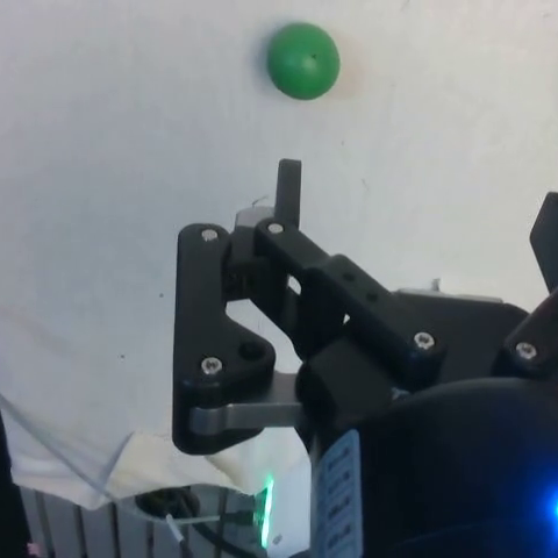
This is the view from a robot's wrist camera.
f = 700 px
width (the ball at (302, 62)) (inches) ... 1.7
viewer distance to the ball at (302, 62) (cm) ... 40.9
